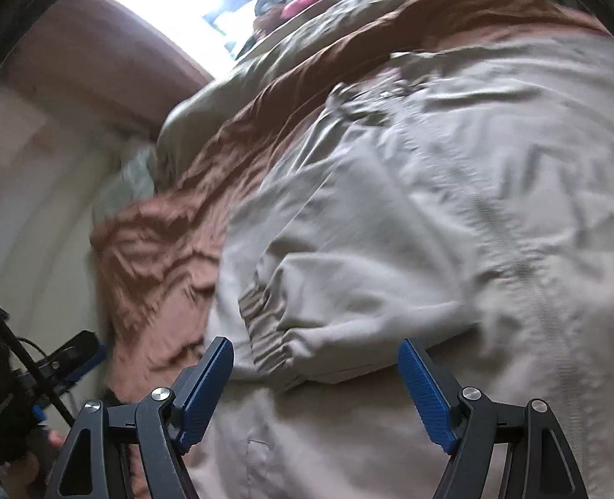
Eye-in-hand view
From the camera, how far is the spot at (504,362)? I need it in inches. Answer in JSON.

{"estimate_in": 3.6}

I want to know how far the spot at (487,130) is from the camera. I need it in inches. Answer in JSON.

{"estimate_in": 7.6}

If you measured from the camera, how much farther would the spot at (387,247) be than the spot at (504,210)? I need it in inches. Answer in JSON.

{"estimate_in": 2.3}

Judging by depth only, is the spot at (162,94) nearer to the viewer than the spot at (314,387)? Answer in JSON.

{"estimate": false}

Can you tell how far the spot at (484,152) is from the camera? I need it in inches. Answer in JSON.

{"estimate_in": 7.1}

